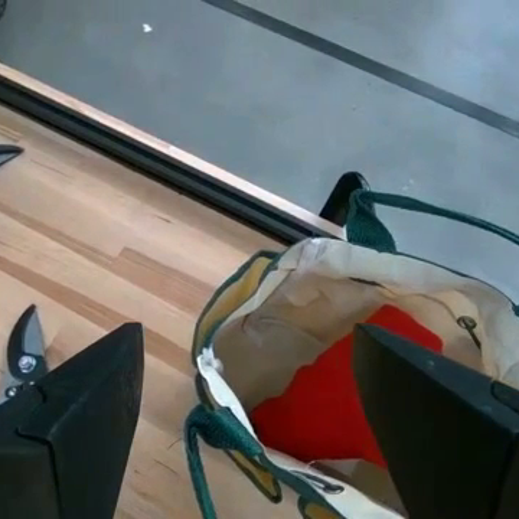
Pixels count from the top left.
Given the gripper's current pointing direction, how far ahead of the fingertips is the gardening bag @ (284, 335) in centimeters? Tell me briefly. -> 22.6 centimeters along the approach axis.
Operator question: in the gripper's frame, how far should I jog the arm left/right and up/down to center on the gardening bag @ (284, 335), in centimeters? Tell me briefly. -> Shift 4.6 centimeters to the right and 12.9 centimeters down.
